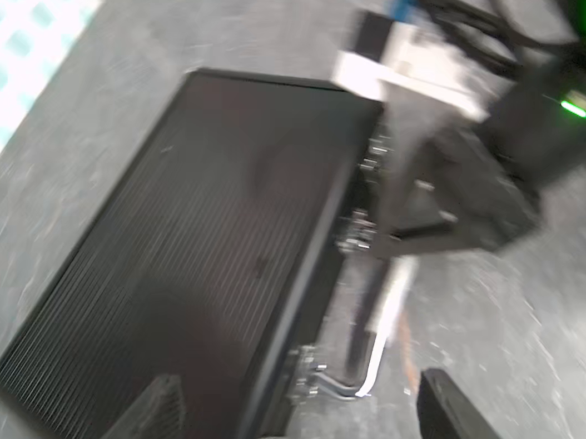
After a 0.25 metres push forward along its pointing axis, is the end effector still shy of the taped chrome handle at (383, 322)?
no
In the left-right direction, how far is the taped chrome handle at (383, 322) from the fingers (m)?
right by 0.061
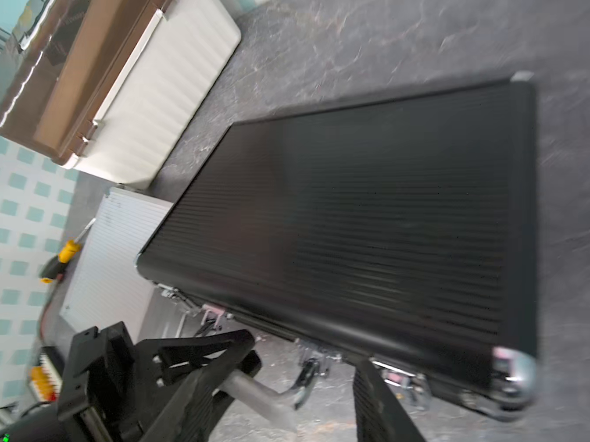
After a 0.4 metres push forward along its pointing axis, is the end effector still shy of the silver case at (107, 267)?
no
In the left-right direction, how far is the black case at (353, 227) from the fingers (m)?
right by 0.050
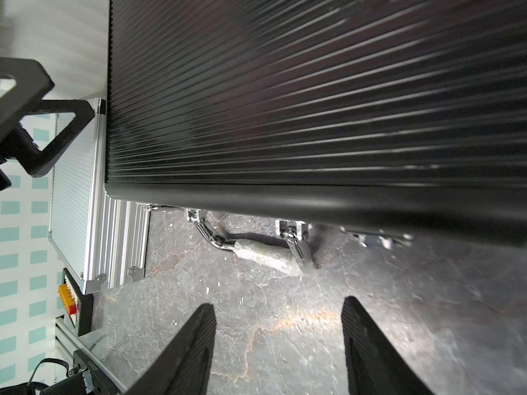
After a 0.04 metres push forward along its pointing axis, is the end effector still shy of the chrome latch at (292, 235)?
yes
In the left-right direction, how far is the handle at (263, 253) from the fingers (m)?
left by 0.010
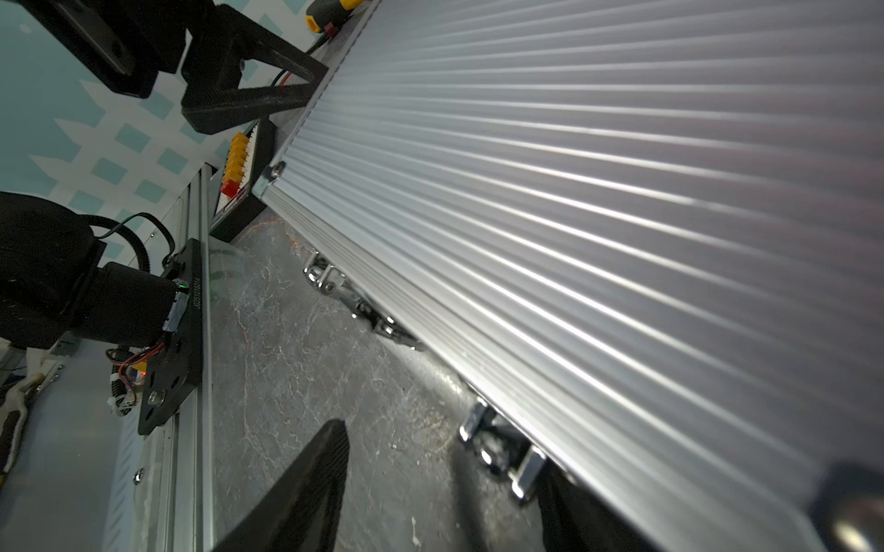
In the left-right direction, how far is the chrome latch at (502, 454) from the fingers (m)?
right by 0.022
